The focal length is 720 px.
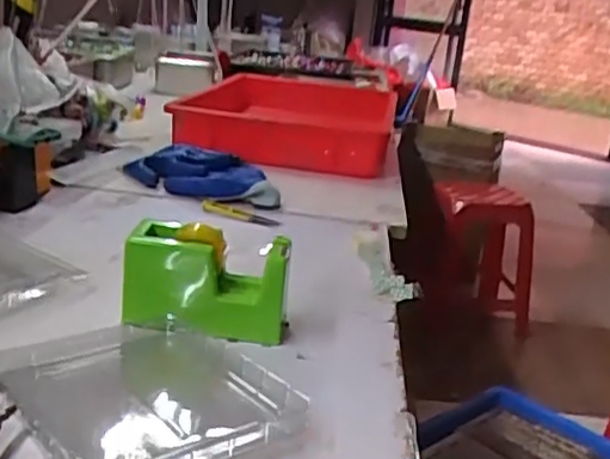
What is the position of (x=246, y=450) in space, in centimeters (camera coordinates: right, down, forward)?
(-3.5, 13.1, 42.9)

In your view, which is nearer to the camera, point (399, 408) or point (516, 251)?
point (399, 408)

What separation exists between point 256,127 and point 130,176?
0.740ft

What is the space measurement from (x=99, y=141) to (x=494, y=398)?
28.71 inches

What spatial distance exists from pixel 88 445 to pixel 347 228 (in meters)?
0.447

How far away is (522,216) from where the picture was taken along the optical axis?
233.7cm

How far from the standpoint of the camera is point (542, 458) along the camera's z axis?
103.8 cm

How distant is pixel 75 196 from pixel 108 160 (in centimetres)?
14.1

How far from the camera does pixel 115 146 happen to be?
3.597 feet

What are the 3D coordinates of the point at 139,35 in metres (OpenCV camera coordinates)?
(-0.454, -0.531, 1.971)

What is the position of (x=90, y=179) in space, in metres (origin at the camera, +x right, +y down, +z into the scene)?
(-0.265, -0.061, 0.886)

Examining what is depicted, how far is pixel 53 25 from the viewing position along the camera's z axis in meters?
1.749

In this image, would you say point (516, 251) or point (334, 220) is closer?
point (334, 220)

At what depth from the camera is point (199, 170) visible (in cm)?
92.5

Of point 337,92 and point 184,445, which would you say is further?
point 337,92

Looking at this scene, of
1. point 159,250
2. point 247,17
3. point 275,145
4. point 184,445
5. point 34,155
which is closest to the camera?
point 184,445

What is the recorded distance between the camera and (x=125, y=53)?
5.956 feet

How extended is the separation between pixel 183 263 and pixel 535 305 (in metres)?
2.300

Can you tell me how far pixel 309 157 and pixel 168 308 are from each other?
561 mm

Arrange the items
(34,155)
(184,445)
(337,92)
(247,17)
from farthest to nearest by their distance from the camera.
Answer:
(247,17) > (337,92) > (34,155) > (184,445)

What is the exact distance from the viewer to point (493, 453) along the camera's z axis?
1.022 meters

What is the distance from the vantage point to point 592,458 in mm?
1038

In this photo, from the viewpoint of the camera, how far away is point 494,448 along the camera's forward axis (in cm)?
103.8
